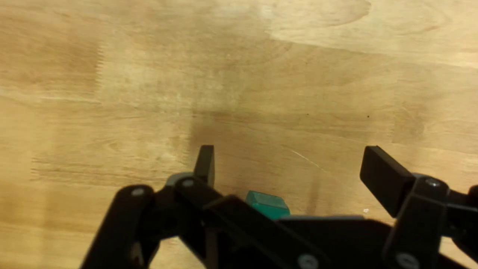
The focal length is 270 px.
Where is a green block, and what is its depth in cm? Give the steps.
Pixel: (267, 205)
Opposite edges: (245, 200), (290, 211)
Apparent size = sqrt((290 - 245)^2 + (211 - 200)^2) = 46 px
Real size: about 4.1 cm
Distance = focal length * real size / apparent size = 270 * 4.1 / 46 = 24.1 cm
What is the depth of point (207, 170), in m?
0.126
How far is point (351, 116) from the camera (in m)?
0.249
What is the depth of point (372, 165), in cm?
14.9
